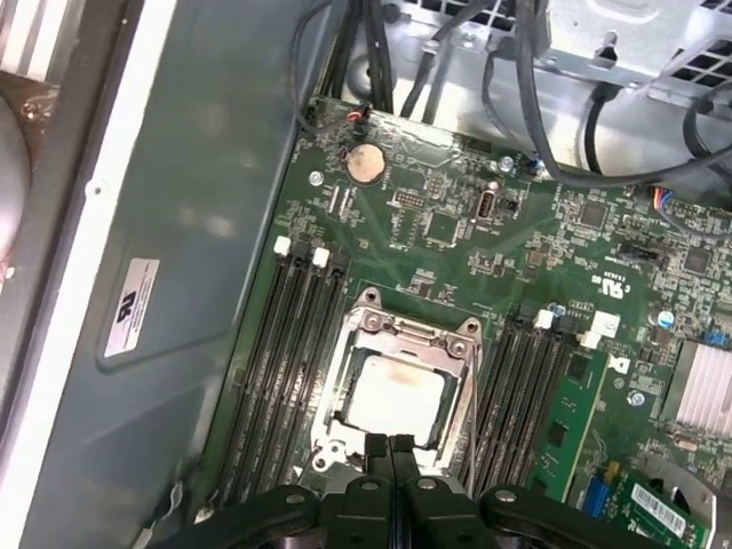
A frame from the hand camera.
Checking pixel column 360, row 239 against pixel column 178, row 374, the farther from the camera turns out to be pixel column 360, row 239.
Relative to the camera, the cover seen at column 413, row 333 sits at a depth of twenty-four centimetres.
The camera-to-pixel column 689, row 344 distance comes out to twenty-three centimetres.
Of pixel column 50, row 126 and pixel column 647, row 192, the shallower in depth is pixel column 50, row 126.
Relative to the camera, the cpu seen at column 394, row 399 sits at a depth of twenty-three centimetres.
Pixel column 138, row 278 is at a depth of thirteen centimetres.
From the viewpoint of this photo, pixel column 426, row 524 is nine centimetres away.
